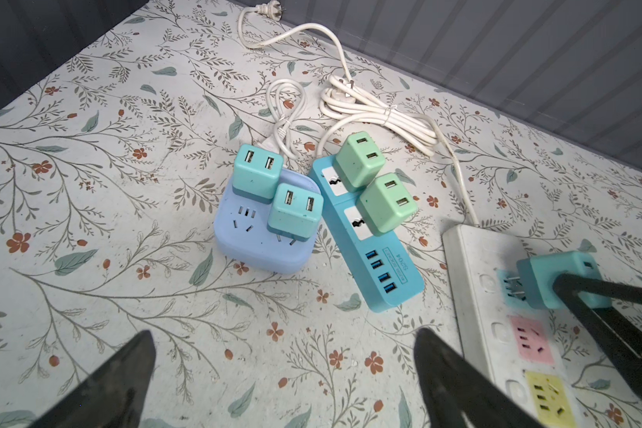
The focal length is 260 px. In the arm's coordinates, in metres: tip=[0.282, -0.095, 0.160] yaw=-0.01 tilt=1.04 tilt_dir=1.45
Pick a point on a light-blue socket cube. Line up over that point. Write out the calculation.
Light-blue socket cube: pixel (261, 240)
Going straight down, the gripper lands at: (248, 360)
Error right in the picture ≈ 0.004 m
Error up in the picture ≈ 0.088 m
Picture right, in the arm's axes = (cos(yaw), sin(yaw)) = (cos(-0.01), sin(-0.01)) = (1.000, -0.010)
Picture up, in the arm's axes = (-sin(yaw), cos(yaw)) = (0.010, 1.000)
Move = error right × picture right + error up × picture up = 0.004 × (1.000, -0.010) + 0.088 × (0.010, 1.000) = (0.005, 0.088) m
New position = tip + move = (0.282, -0.095) + (0.005, 0.088) = (0.287, -0.007) m
Distance to move = √(0.005² + 0.088²) = 0.088 m
Lined up to begin with (within 0.02 m)? 0.088 ≥ 0.02, so no
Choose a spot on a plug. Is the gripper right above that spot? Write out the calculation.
Plug: pixel (540, 272)
Going straight down, the gripper lands at: (248, 360)
Error right in the picture ≈ 0.247 m
Error up in the picture ≈ 0.059 m
Picture right, in the arm's axes = (cos(yaw), sin(yaw)) = (cos(-0.01), sin(-0.01)) = (1.000, -0.010)
Picture up, in the arm's axes = (-sin(yaw), cos(yaw)) = (0.010, 1.000)
Move = error right × picture right + error up × picture up = 0.247 × (1.000, -0.010) + 0.059 × (0.010, 1.000) = (0.248, 0.057) m
New position = tip + move = (0.282, -0.095) + (0.248, 0.057) = (0.530, -0.038) m
Distance to move = √(0.248² + 0.057²) = 0.254 m
Lined up (within 0.02 m)? 0.254 ≥ 0.02, so no
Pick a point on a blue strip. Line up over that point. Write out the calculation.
Blue strip: pixel (375, 260)
Going straight down, the gripper lands at: (248, 360)
Error right in the picture ≈ 0.114 m
Error up in the picture ≈ 0.076 m
Picture right, in the arm's axes = (cos(yaw), sin(yaw)) = (cos(-0.01), sin(-0.01)) = (1.000, -0.010)
Picture up, in the arm's axes = (-sin(yaw), cos(yaw)) = (0.010, 1.000)
Move = error right × picture right + error up × picture up = 0.114 × (1.000, -0.010) + 0.076 × (0.010, 1.000) = (0.115, 0.075) m
New position = tip + move = (0.282, -0.095) + (0.115, 0.075) = (0.397, -0.020) m
Distance to move = √(0.115² + 0.075²) = 0.137 m
Lined up to begin with (within 0.02 m)? 0.137 ≥ 0.02, so no
